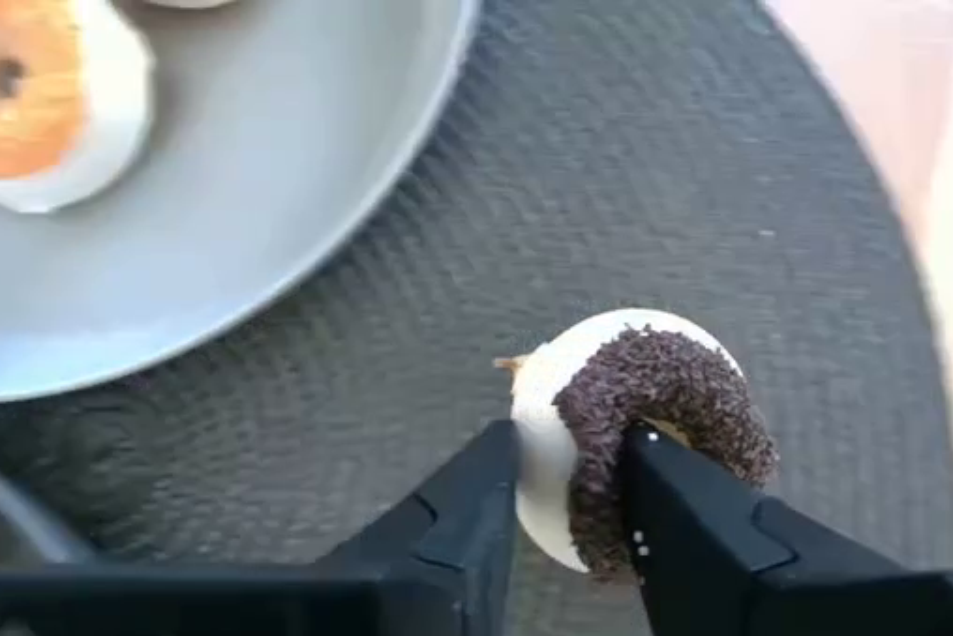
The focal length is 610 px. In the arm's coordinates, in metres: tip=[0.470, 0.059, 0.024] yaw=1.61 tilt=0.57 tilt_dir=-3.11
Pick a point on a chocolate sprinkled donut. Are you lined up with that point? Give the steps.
Chocolate sprinkled donut: pixel (597, 408)
Going straight down, the gripper lands at: (572, 450)
Offset right in the image ≈ 0.003 m
Offset up in the image ≈ 0.006 m
Image right, in the arm's axes = (cos(yaw), sin(yaw)) = (cos(1.61), sin(1.61)) = (-0.039, 0.999)
Image up, in the arm's axes = (-sin(yaw), cos(yaw)) = (-0.999, -0.039)
Move = offset right × image right + offset up × image up = 0.003 × (-0.039, 0.999) + 0.006 × (-0.999, -0.039) = (-0.006, 0.003) m
Target = tip + move = (0.470, 0.059) + (-0.006, 0.003) = (0.464, 0.062) m
Distance to move = √((-0.006)² + 0.003²) = 0.007 m
Lined up (within 0.02 m)? 0.007 < 0.02, so yes
